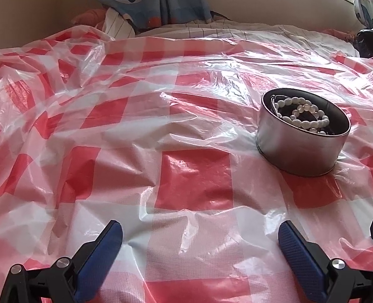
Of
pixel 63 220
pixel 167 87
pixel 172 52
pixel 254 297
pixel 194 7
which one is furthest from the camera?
pixel 194 7

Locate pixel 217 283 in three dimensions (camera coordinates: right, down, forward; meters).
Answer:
(0.015, 0.070, 0.084)

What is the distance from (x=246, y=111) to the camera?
0.751ft

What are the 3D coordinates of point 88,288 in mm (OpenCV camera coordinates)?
(-45, 58, 61)

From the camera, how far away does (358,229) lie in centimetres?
9.8

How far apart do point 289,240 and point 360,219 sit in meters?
0.088

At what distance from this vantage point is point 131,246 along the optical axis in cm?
10.7

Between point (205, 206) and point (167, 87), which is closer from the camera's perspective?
point (205, 206)

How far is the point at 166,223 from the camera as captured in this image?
123 mm

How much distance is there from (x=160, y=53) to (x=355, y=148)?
0.496 m

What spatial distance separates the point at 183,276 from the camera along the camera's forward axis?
3.51 inches

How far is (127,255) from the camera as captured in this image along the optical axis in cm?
10.1

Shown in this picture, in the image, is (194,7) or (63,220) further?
(194,7)

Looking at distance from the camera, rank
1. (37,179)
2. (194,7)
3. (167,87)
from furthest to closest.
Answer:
(194,7), (167,87), (37,179)

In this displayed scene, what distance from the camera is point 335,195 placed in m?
0.130

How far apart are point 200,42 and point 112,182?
48.0 cm

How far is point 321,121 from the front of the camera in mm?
158

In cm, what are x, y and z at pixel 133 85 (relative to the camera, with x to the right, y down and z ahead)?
(-8.0, -9.8, 27.2)

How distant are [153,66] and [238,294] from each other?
44.2 centimetres

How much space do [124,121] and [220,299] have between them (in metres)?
0.190

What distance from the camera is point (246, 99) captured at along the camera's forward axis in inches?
9.73

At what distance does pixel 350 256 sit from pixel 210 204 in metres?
0.115

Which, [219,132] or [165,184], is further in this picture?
[219,132]
